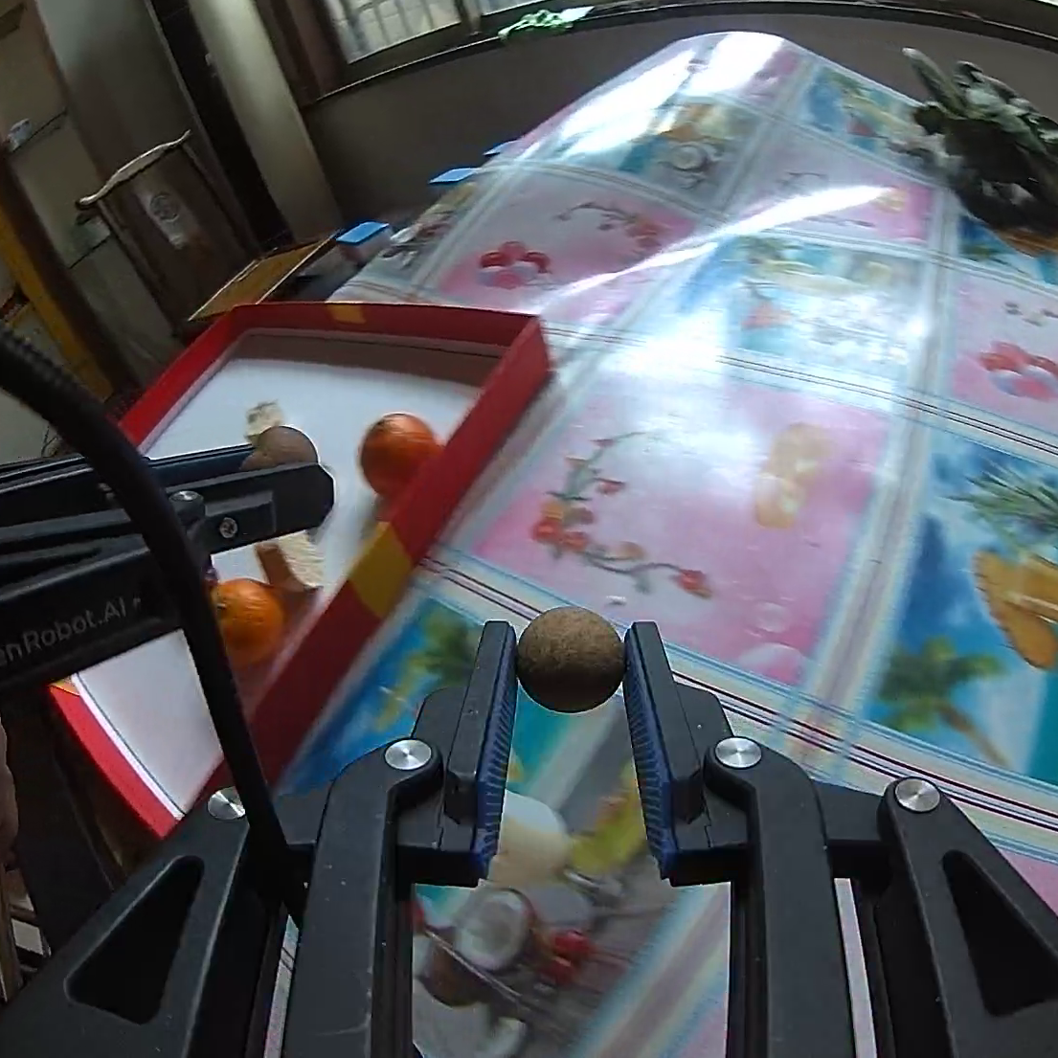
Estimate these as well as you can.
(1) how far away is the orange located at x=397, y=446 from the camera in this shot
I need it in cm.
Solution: around 22.3 centimeters
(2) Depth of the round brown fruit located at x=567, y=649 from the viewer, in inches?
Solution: around 4.5 inches
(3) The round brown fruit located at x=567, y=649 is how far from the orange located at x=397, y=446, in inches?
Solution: around 5.4 inches
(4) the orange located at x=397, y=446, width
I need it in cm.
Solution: around 3.3 centimeters
